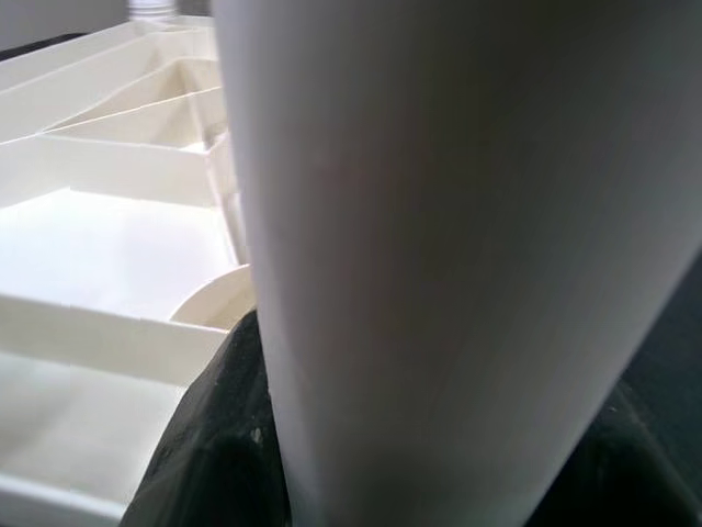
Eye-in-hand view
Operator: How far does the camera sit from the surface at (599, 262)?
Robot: Measured from the camera, the surface at (599, 262) is 4.7 cm away.
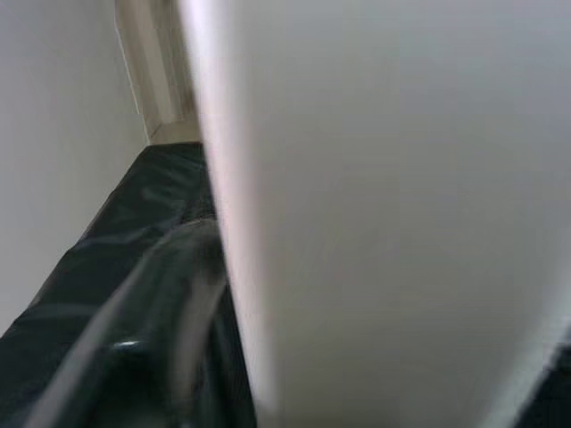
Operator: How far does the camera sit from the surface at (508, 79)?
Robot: Measured from the camera, the surface at (508, 79) is 3.5 cm away.
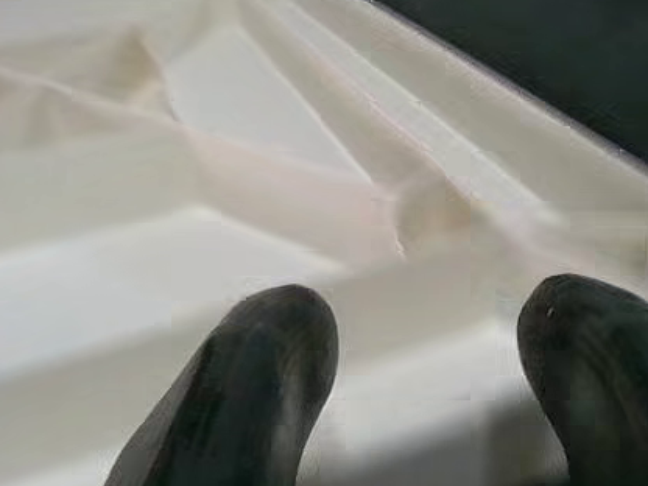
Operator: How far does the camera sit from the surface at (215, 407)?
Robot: Measured from the camera, the surface at (215, 407) is 6.5 cm away.
